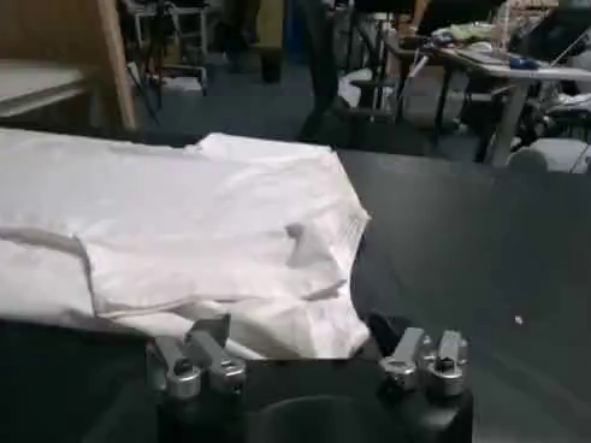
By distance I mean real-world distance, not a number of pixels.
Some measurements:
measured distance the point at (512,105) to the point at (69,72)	151.1 cm
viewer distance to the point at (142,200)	39.9 cm
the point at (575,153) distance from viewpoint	245.0 cm
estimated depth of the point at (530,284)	33.1 cm
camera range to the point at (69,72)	112.2 cm
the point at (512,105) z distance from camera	147.9 cm
